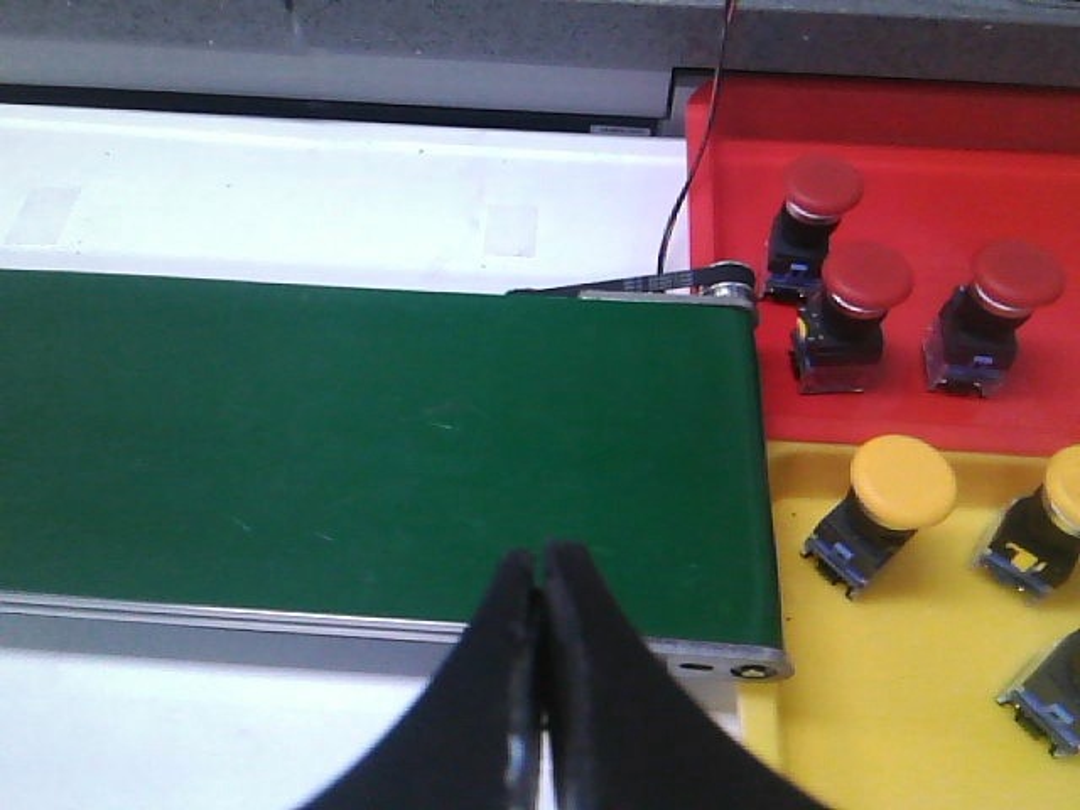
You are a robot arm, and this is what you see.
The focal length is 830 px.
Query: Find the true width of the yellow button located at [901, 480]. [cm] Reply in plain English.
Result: Just about 3.7 centimeters.
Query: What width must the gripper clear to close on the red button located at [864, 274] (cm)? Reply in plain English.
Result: Close to 3.7 centimeters.
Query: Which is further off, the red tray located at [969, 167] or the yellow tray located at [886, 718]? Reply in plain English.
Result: The red tray, I'd say.
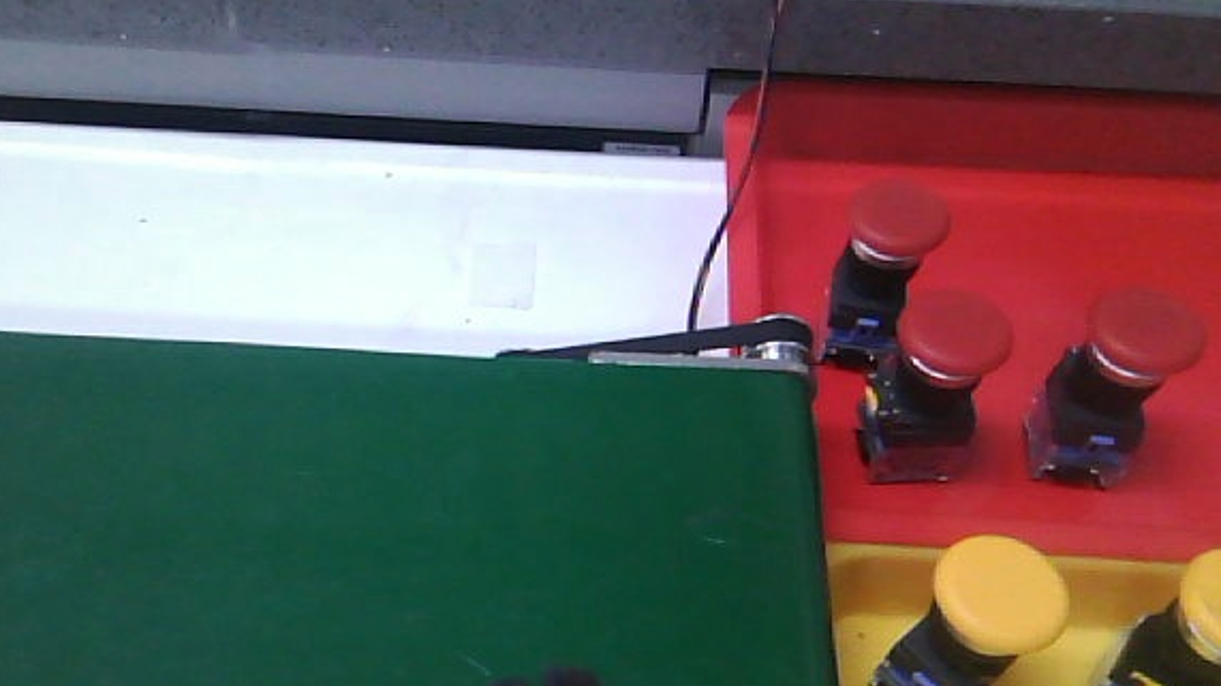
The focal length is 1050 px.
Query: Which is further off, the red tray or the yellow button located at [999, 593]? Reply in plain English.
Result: The red tray, I'd say.
